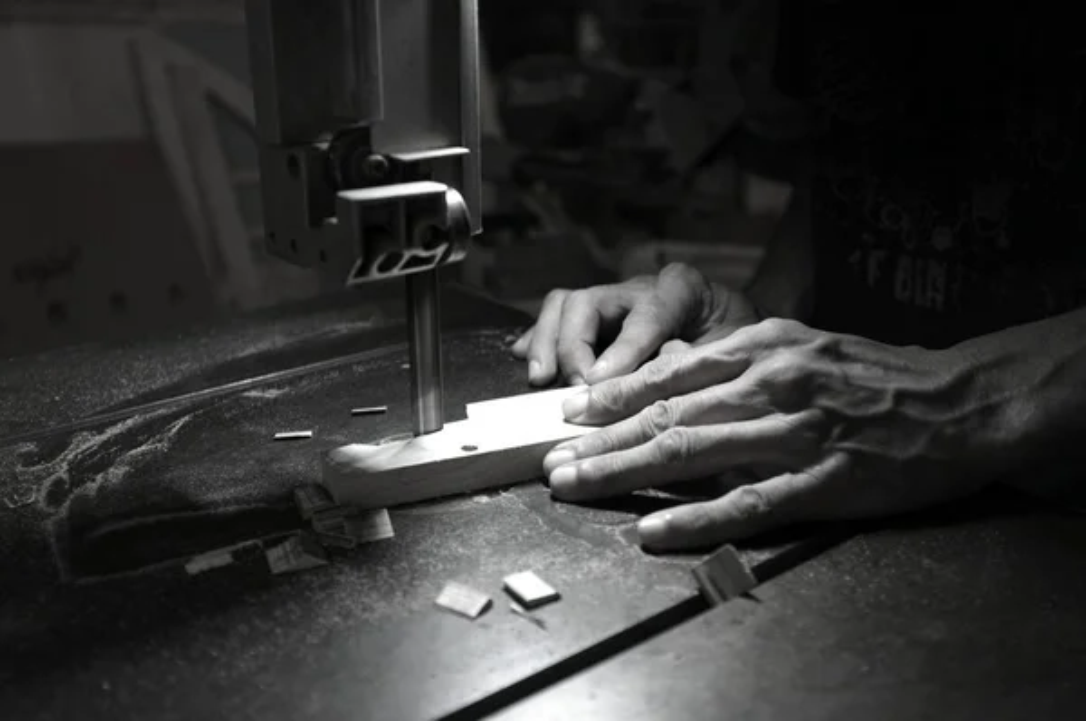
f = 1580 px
> Please report the distance between the lens and the wood scrap at (455, 453).
Around 58.6 centimeters
